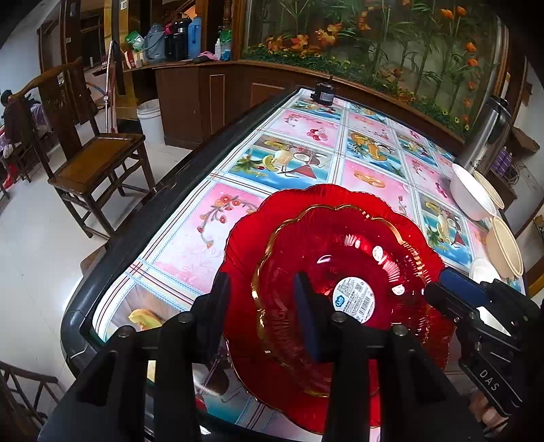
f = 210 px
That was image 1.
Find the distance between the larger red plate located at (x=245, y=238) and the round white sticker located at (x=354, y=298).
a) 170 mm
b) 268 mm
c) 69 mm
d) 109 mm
d) 109 mm
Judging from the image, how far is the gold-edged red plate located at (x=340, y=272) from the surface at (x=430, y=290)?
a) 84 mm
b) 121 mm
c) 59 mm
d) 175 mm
a) 84 mm
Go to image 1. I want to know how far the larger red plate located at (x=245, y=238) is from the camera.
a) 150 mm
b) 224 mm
a) 150 mm
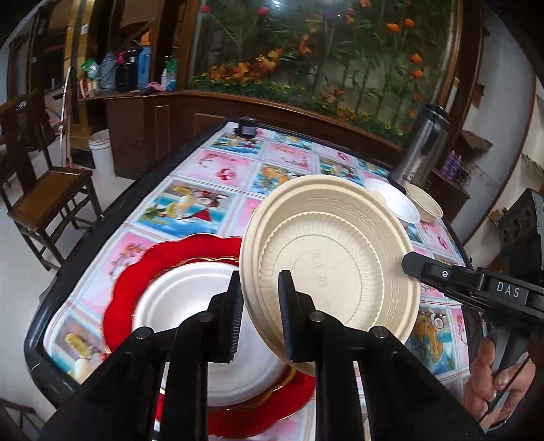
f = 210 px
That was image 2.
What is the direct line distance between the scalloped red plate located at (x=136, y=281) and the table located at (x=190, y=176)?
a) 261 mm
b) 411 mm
a) 261 mm
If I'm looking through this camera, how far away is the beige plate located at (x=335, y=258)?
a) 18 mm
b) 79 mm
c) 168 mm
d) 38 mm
c) 168 mm
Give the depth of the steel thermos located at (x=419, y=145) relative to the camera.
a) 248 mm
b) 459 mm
b) 459 mm
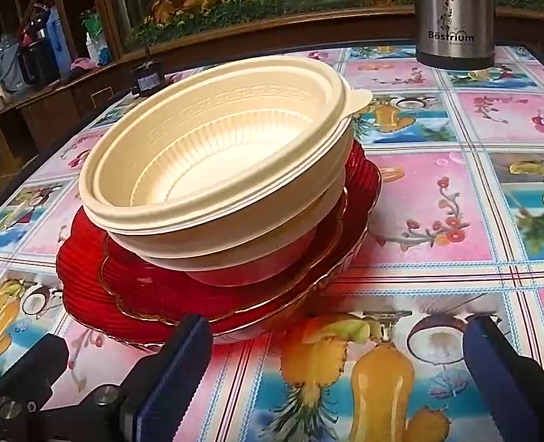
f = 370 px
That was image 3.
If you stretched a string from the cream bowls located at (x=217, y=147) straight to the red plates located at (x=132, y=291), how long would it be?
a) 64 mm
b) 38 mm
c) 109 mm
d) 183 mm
c) 109 mm
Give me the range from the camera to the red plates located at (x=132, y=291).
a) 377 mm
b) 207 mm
b) 207 mm
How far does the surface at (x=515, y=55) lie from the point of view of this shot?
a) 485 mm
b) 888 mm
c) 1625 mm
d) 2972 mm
a) 485 mm
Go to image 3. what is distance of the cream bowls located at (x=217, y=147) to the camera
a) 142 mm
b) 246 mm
b) 246 mm
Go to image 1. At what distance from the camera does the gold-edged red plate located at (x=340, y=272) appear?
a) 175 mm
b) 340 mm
a) 175 mm
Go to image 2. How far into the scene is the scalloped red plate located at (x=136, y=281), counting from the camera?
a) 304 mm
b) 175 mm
b) 175 mm
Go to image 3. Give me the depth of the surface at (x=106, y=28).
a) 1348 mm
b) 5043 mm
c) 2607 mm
a) 1348 mm
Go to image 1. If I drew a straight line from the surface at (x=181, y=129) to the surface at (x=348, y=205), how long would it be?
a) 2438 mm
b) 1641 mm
b) 1641 mm
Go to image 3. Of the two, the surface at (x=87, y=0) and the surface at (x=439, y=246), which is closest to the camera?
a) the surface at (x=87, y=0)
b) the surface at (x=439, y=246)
b) the surface at (x=439, y=246)
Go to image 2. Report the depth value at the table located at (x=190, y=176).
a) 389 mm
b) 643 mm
a) 389 mm
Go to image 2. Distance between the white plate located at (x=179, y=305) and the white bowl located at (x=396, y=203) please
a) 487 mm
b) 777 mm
a) 487 mm
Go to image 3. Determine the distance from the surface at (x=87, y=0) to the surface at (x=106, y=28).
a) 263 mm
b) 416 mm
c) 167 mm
a) 263 mm
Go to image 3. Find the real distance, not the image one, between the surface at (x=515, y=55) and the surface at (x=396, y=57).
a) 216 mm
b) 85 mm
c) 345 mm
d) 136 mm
a) 216 mm
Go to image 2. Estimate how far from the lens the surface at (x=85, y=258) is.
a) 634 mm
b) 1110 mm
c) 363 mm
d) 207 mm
d) 207 mm
